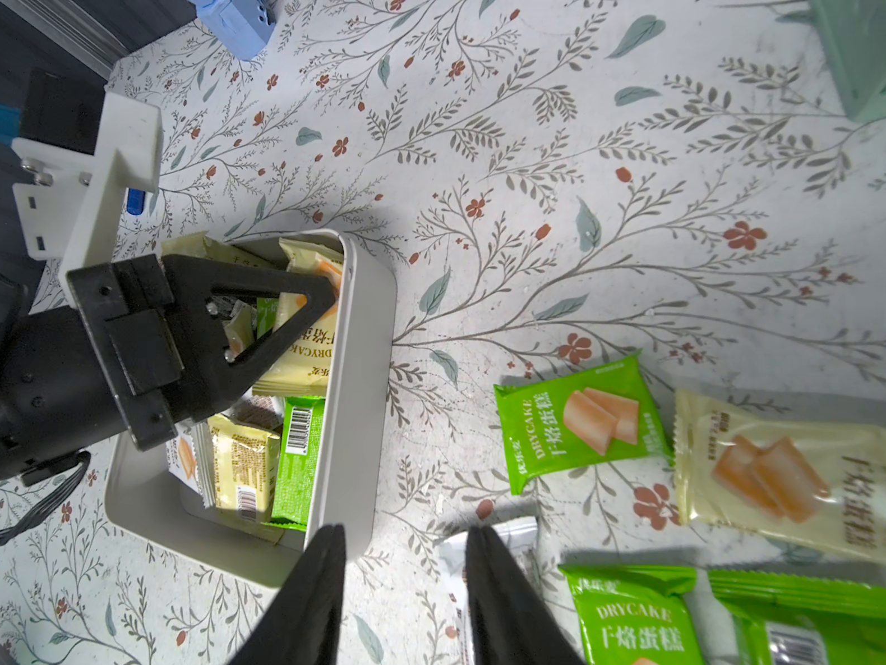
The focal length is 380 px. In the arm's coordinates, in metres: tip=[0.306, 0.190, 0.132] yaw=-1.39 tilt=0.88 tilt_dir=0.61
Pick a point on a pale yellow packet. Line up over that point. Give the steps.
Pale yellow packet: at (853, 489)
Where the gripper would land: (513, 503)
Error right in the picture ~ 0.126 m
Error up in the picture ~ 0.012 m
Picture right, in the arm's axes = (cos(yaw), sin(yaw)) = (cos(-1.39), sin(-1.39)) = (0.180, -0.984)
Picture up, in the arm's axes = (-sin(yaw), cos(yaw)) = (0.984, 0.180)
Move = error right * picture right + error up * picture up = 0.126 * (0.180, -0.984) + 0.012 * (0.984, 0.180) = (0.034, -0.122) m
New position = tip + move = (0.306, 0.190) + (0.034, -0.122) = (0.340, 0.068) m
Length of the move = sqrt(0.034**2 + (-0.122)**2) = 0.127 m
Lined up to begin with (within 0.02 m)? 0.127 >= 0.02, so no
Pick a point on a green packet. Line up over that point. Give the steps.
Green packet: at (580, 419)
Where the gripper would land: (513, 503)
Error right in the picture ~ 0.037 m
Error up in the picture ~ 0.038 m
Picture right, in the arm's axes = (cos(yaw), sin(yaw)) = (cos(-1.39), sin(-1.39)) = (0.180, -0.984)
Picture up, in the arm's axes = (-sin(yaw), cos(yaw)) = (0.984, 0.180)
Move = error right * picture right + error up * picture up = 0.037 * (0.180, -0.984) + 0.038 * (0.984, 0.180) = (0.044, -0.030) m
New position = tip + move = (0.306, 0.190) + (0.044, -0.030) = (0.350, 0.160) m
Length of the move = sqrt(0.044**2 + (-0.030)**2) = 0.053 m
Lined up to begin with (within 0.02 m)? 0.053 >= 0.02, so no
